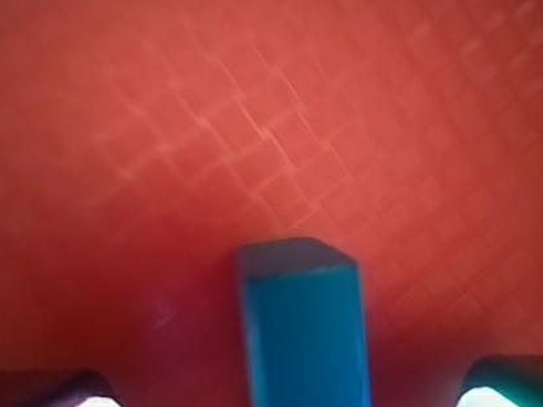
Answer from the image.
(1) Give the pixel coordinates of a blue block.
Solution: (310, 388)
